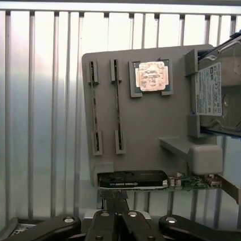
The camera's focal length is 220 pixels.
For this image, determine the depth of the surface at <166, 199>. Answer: 37.6 cm
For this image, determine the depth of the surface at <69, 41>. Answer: 35.6 cm
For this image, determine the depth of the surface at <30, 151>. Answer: 35.8 cm
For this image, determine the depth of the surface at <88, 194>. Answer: 36.7 cm
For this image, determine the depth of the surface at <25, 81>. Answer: 35.3 cm
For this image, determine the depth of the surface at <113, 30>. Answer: 35.9 cm
